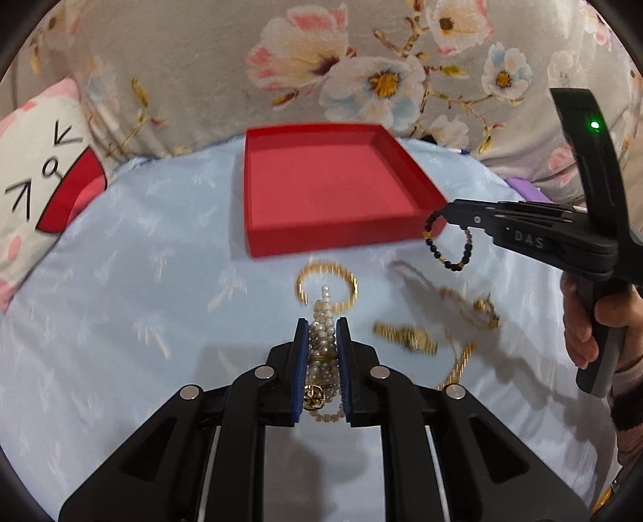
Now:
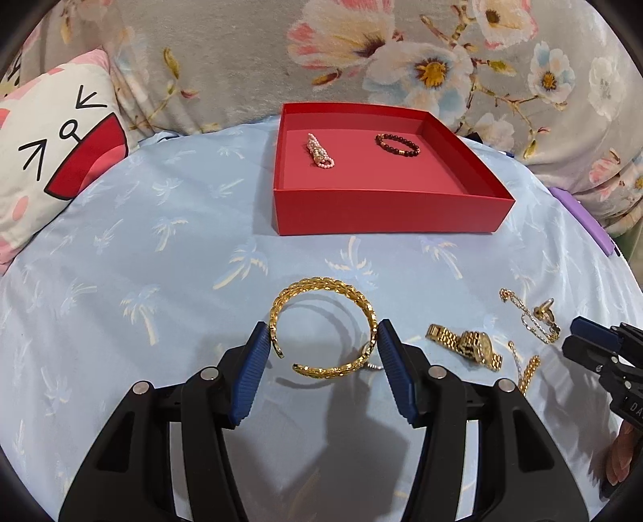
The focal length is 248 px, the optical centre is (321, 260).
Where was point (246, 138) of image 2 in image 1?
[215, 163]
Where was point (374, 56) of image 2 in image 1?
[329, 74]
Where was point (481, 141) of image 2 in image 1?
[435, 142]
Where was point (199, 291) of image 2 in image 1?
[196, 312]
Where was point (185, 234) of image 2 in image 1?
[176, 263]
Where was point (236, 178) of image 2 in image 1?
[211, 207]
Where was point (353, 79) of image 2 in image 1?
[310, 96]
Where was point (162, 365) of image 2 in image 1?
[178, 372]
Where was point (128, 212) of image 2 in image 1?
[119, 245]
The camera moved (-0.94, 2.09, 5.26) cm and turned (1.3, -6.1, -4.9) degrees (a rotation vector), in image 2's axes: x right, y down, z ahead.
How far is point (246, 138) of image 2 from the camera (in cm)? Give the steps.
In image 1: (215, 163)
Lens distortion: too large to triangulate
Estimated depth ≈ 34.2 cm
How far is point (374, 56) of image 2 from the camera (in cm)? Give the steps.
In image 1: (329, 74)
Lens distortion: too large to triangulate
Estimated depth ≈ 31.4 cm
